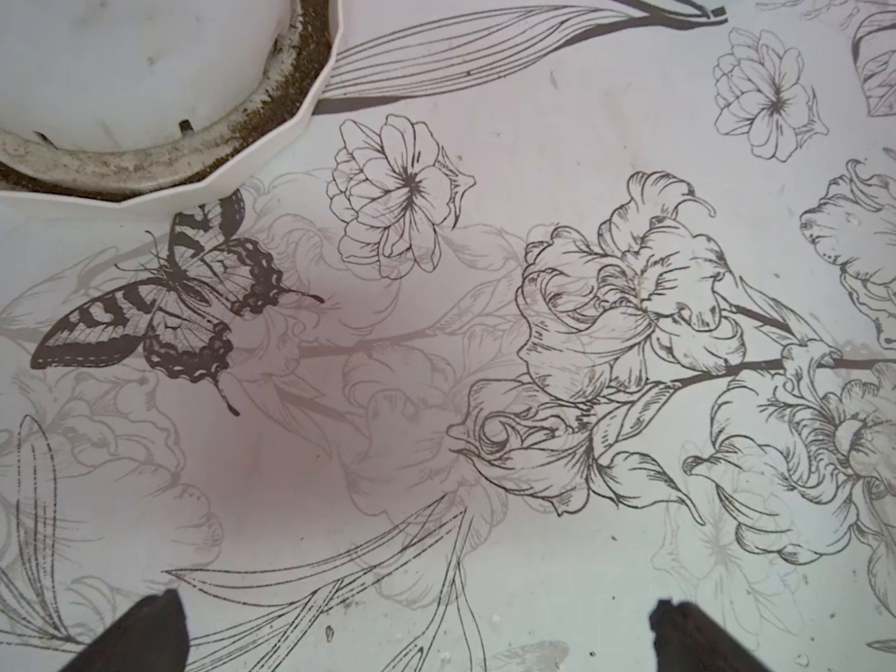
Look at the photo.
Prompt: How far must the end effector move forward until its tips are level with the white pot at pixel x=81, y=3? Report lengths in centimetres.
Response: 9.0 centimeters.

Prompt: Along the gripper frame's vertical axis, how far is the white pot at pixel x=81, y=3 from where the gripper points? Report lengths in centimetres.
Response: Up 9.6 centimeters.

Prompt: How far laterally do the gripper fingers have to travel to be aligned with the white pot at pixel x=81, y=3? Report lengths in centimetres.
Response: Left 8.5 centimeters.

